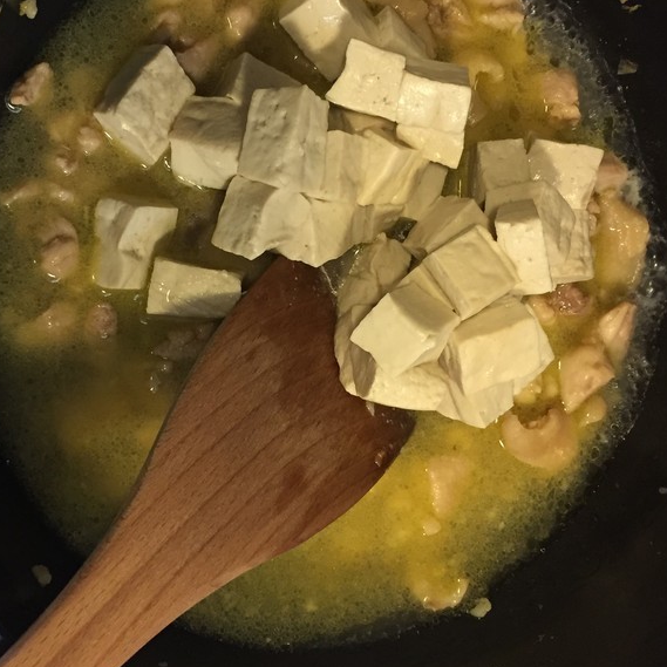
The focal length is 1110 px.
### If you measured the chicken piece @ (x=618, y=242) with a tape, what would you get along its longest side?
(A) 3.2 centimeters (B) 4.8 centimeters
A

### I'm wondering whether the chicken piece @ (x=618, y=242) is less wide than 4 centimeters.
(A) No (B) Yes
B

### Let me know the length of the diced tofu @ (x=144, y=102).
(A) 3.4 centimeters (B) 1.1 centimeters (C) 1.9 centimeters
A

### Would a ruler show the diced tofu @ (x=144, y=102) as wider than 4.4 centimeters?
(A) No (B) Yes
A

